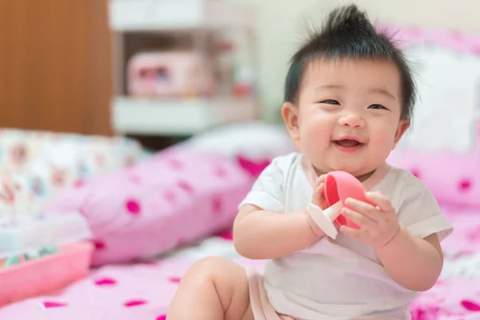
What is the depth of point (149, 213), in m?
1.619
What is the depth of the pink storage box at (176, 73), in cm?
260.0
